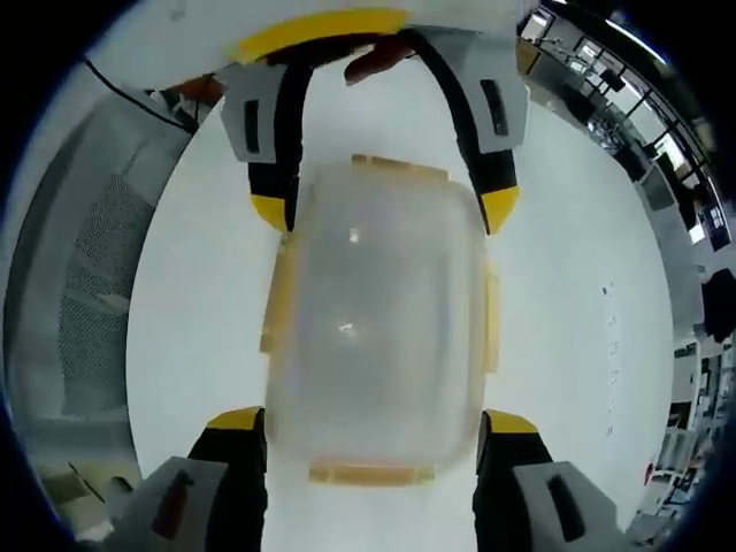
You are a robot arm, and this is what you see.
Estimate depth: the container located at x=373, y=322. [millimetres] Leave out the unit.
166
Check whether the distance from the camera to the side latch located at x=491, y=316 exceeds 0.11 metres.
yes
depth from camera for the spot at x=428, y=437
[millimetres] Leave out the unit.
156
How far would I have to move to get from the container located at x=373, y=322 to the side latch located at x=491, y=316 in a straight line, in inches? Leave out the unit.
4.2
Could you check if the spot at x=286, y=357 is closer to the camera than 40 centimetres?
yes
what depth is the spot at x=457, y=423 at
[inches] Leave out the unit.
6.4
